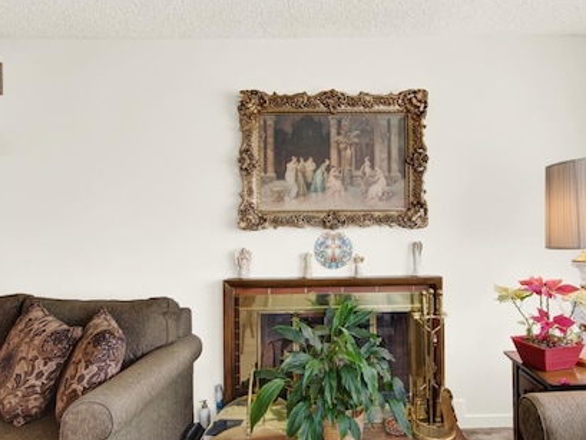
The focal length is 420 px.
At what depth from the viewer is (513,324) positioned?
2.50 m

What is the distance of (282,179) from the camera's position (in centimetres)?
265

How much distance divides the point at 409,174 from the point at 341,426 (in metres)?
1.49

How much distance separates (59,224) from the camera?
9.11ft

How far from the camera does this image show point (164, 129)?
2742 millimetres

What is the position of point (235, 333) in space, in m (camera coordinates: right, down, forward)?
(-0.34, 0.69, 2.60)

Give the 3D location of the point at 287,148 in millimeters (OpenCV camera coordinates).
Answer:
(-23, -443, 2653)

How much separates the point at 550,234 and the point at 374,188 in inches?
41.1

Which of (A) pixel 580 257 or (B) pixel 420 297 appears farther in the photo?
(B) pixel 420 297

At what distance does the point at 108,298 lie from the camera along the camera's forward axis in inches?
108

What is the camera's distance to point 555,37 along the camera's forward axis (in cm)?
252

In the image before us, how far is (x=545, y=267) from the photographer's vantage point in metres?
2.49

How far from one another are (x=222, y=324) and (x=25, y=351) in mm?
995

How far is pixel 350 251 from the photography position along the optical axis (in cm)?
260

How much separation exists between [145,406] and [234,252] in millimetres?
1038

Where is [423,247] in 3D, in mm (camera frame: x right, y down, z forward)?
(822, 172, 2553)

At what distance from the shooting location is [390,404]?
197cm

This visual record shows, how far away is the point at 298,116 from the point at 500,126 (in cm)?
127

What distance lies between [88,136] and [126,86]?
0.39 metres

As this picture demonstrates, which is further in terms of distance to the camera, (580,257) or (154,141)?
(154,141)
